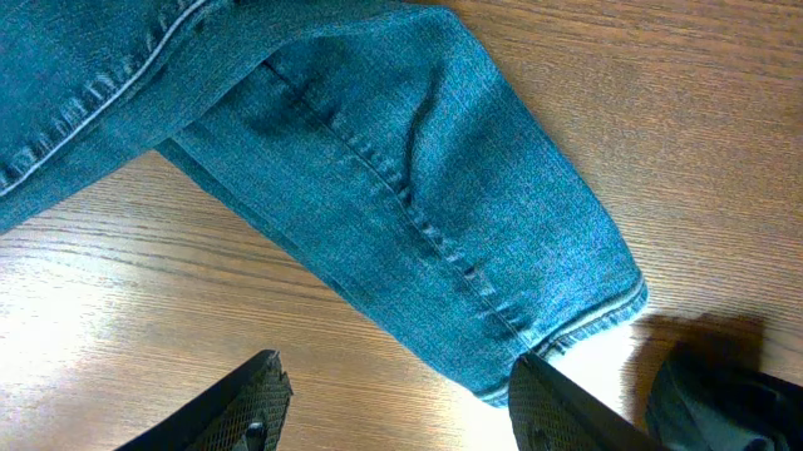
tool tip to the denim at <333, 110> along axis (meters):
0.146
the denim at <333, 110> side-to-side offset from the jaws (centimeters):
left: 3.5
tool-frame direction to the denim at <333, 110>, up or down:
up
